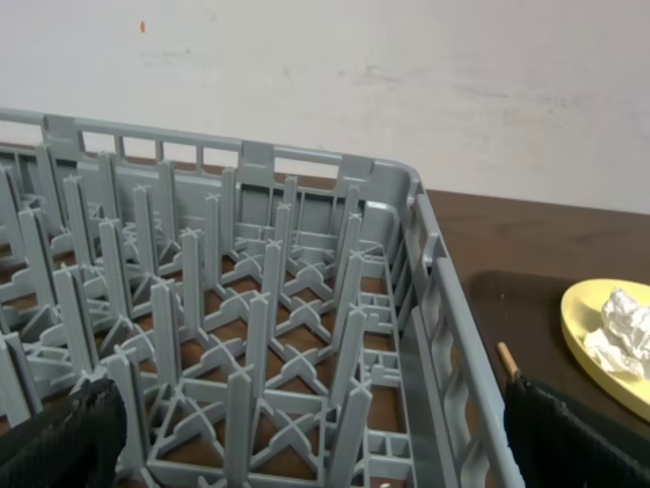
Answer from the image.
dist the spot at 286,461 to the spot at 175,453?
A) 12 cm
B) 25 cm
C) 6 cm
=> C)
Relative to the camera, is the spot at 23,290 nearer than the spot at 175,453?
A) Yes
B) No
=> B)
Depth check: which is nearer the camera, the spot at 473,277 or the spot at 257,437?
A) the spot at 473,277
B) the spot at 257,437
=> B)
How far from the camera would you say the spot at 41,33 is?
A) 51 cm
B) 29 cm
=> A)
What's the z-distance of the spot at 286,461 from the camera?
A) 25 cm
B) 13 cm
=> A)
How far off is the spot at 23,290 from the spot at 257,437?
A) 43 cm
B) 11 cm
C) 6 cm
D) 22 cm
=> D)
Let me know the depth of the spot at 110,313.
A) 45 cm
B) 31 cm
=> B)
